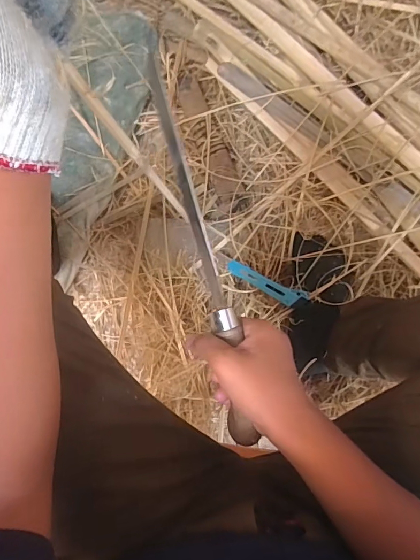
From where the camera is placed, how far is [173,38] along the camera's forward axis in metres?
0.800

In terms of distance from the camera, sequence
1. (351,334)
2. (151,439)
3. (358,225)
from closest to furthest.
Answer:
(151,439) → (351,334) → (358,225)

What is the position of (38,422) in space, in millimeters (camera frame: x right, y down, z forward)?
(-105, 88, 223)

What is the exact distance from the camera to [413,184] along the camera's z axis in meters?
0.620

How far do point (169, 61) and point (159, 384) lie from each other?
2.010 feet

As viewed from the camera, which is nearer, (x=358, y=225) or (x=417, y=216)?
(x=417, y=216)

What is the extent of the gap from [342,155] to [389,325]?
29.5 centimetres

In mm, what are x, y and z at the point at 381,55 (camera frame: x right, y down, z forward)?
(283, -372, 709)

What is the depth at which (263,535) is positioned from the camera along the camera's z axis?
0.304m

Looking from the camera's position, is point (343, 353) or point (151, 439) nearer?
point (151, 439)

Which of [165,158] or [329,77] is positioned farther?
[165,158]

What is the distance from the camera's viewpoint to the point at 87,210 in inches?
29.14

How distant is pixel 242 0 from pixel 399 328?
622mm

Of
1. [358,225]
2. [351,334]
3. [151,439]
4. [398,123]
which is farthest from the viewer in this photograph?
[358,225]

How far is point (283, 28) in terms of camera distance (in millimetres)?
703

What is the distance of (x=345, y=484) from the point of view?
0.984 feet

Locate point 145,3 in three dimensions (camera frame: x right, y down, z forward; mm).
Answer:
(-142, -585, 862)

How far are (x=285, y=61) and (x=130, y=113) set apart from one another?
11.28 inches

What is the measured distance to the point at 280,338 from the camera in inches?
13.96

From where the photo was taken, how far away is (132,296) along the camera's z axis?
2.355ft

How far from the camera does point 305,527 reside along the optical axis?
1.031 ft

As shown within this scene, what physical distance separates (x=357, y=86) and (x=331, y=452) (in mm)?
592

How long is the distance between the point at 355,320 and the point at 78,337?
1.343 feet
